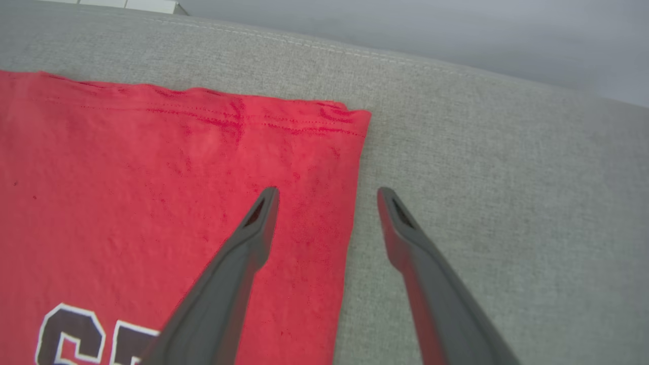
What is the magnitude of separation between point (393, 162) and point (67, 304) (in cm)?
22.5

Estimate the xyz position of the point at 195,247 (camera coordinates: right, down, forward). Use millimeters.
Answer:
(-78, 41, 150)

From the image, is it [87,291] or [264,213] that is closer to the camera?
[264,213]

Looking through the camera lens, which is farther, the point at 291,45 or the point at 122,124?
the point at 291,45

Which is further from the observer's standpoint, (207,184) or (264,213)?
(207,184)

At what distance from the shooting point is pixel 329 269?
150 mm

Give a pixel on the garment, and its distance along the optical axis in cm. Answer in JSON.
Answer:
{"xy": [151, 192], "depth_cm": 15.3}

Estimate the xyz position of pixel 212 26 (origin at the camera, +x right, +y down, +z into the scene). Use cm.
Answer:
(-8.4, -11.7, 18.5)

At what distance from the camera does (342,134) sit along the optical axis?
0.531 feet

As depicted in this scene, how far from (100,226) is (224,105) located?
109 mm

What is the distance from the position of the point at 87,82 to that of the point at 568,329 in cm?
37.0

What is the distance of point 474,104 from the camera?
0.174 metres

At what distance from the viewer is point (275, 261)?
0.150 metres

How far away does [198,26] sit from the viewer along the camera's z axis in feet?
0.608

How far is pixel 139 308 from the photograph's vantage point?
145mm

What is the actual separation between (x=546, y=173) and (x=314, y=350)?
0.638ft

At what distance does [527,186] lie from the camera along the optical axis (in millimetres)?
163

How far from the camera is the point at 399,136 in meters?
0.166
